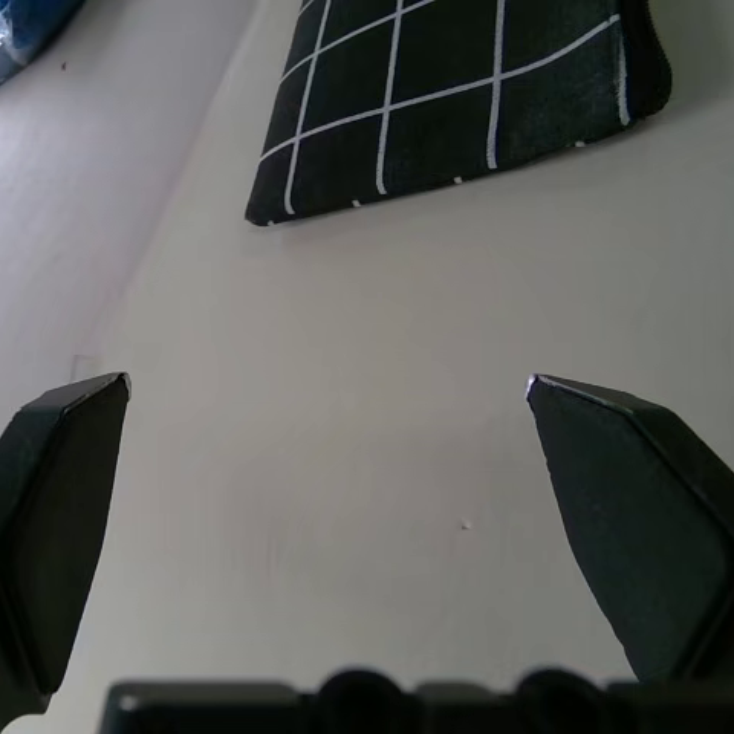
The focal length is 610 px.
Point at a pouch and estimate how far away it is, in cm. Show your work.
Position in the image: (462, 92)
Endpoints: (271, 117), (652, 29)
Span in the image = √((652 - 271)² + (117 - 29)²) = 391 px
Physical span ≈ 13.0 cm
Depth = focal length · physical span / span in the image = 610 · 13.0 / 391 = 20.3 cm
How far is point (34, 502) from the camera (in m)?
0.07
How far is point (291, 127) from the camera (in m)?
0.23
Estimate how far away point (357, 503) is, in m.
0.16
